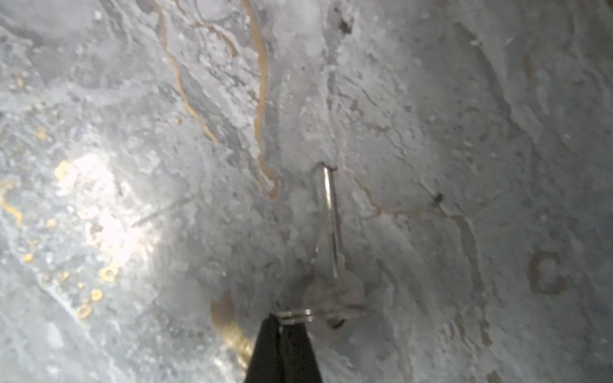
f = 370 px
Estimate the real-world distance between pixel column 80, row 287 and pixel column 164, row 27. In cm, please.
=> 6.8
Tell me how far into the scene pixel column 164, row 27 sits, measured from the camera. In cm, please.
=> 8.6
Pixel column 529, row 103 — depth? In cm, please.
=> 10.4
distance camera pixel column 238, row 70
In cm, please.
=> 9.1
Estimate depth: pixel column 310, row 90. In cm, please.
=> 9.5
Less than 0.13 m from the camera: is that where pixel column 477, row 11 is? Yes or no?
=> Yes
